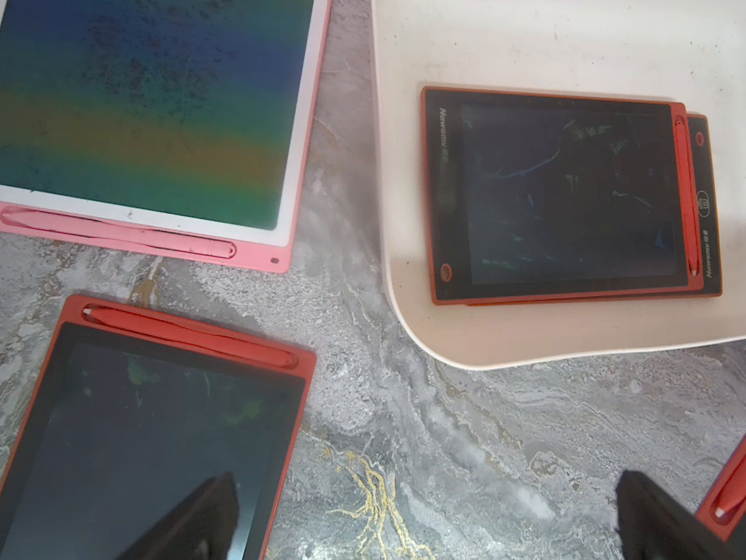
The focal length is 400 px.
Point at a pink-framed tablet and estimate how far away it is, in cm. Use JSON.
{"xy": [130, 137], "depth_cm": 24.1}
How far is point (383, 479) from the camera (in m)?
0.261
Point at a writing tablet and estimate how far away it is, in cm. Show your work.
Pixel: (562, 201)
Edges: (559, 95), (567, 298)
Span in pixels = √((567 - 559)² + (298 - 95)²) = 203 px
True span ≈ 14.5 cm
Depth = focal length × true span / span in pixels = 400 × 14.5 / 203 = 28.6 cm
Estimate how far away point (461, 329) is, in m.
0.277
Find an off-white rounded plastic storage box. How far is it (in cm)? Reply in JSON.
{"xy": [720, 21], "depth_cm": 33.6}
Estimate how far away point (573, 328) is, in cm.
29.6
